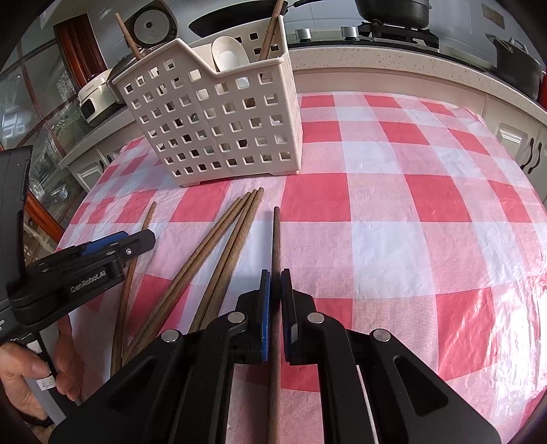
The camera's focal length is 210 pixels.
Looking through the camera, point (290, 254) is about 14.3 centimeters away.
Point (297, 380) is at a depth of 9.2 centimeters.
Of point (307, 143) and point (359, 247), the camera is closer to point (359, 247).
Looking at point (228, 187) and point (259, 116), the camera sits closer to point (259, 116).
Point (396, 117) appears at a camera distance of 23.4 centimeters.
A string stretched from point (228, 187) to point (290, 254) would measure 9.9 centimeters.
